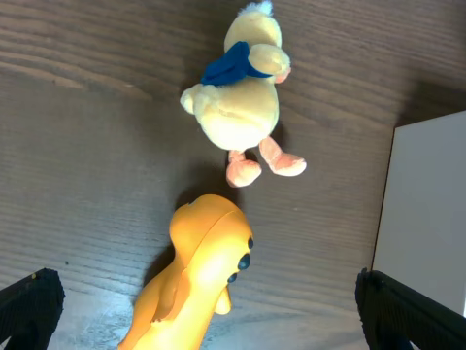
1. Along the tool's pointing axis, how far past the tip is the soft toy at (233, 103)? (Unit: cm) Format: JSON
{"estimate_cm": 16.4}
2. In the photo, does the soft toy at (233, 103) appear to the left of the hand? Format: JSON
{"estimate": false}
